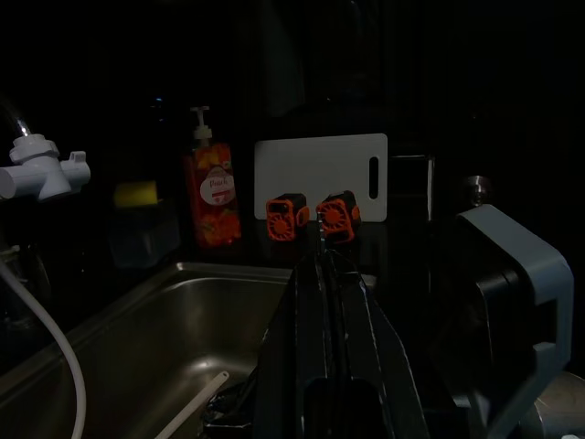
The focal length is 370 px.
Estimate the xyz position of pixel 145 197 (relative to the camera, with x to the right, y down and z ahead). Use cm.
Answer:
(-26.5, -3.8, 66.4)

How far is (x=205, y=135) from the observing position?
0.71 m

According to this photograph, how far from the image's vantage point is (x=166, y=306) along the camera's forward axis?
2.127 ft

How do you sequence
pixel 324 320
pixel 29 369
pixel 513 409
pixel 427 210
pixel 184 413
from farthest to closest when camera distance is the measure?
pixel 427 210 → pixel 184 413 → pixel 29 369 → pixel 513 409 → pixel 324 320

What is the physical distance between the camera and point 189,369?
2.214ft

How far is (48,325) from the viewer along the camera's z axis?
0.46 meters

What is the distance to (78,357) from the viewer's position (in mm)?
496

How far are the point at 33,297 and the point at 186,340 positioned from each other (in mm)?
288

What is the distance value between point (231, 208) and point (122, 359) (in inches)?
13.09

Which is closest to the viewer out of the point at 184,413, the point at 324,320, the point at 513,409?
the point at 324,320

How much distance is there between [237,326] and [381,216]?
36.8 centimetres

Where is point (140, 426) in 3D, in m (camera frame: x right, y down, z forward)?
(-0.239, 0.332, 0.572)

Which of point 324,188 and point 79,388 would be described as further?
point 324,188

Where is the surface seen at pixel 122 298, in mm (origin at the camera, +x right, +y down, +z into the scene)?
(-274, 132, 592)

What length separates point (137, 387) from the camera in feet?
1.93

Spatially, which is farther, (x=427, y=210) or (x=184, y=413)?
(x=427, y=210)

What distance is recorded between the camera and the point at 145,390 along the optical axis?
0.60m

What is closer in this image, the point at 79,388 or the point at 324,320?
the point at 324,320

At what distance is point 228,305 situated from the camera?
2.218 ft

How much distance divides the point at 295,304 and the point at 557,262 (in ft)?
0.30

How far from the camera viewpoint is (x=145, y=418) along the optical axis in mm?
585

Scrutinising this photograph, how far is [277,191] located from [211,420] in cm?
80.1

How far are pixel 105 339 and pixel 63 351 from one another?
0.230 feet
